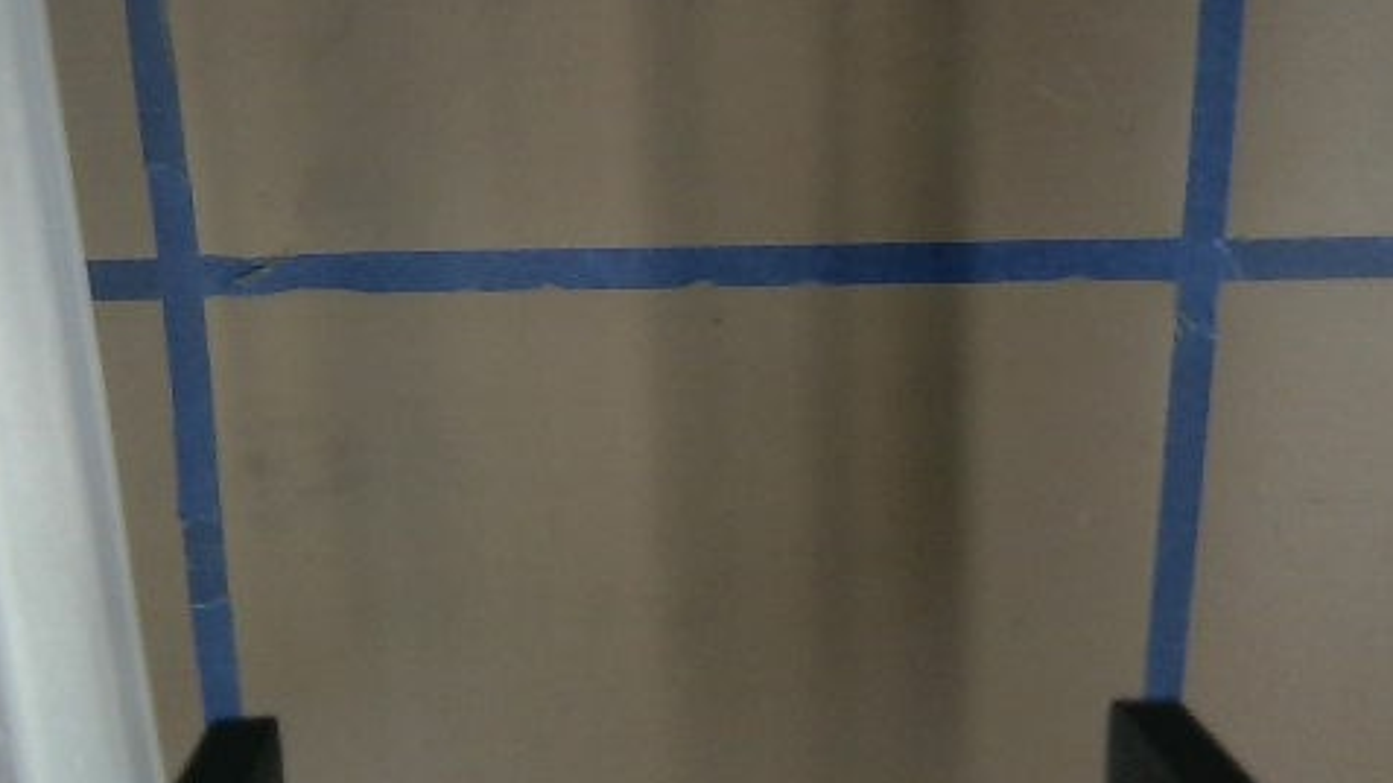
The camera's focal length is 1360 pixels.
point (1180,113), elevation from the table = 0 mm
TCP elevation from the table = 161 mm
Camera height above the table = 302 mm
